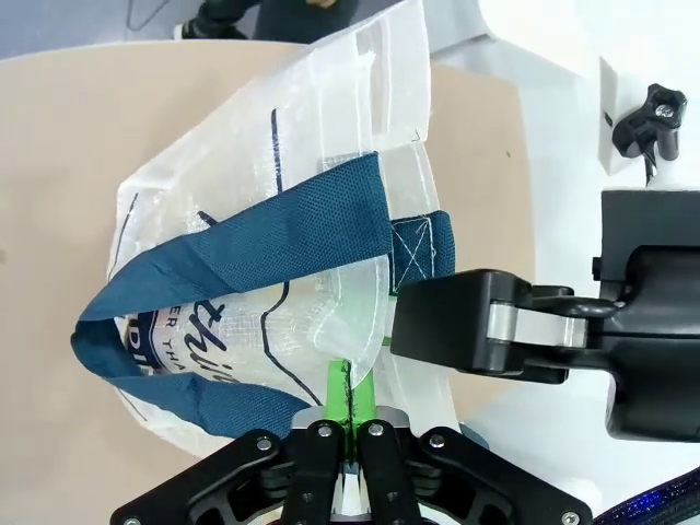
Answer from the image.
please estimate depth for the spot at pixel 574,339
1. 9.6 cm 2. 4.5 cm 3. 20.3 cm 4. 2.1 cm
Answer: 1
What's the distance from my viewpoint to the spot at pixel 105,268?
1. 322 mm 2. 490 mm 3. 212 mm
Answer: 1
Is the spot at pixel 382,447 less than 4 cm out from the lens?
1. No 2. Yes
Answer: 1
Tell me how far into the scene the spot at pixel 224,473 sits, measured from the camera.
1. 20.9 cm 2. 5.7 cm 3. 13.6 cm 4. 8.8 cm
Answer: 4
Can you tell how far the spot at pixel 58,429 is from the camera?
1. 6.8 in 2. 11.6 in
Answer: 2
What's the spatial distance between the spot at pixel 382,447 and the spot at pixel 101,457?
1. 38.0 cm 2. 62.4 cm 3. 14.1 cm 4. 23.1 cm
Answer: 1
